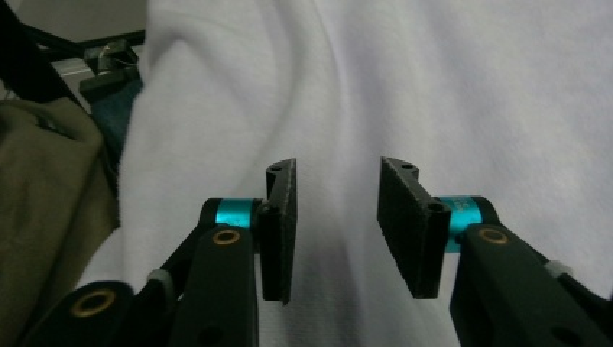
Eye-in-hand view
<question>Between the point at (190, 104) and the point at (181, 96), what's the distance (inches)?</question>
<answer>Approximately 0.4in</answer>
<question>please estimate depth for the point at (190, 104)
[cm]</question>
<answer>Approximately 17.9cm</answer>
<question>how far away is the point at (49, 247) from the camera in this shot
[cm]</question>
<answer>Approximately 19.9cm</answer>
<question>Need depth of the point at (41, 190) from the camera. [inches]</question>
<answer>Approximately 8.1in</answer>
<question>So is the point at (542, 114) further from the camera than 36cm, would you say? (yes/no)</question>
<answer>No</answer>
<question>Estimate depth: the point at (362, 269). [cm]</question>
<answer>Approximately 12.7cm</answer>
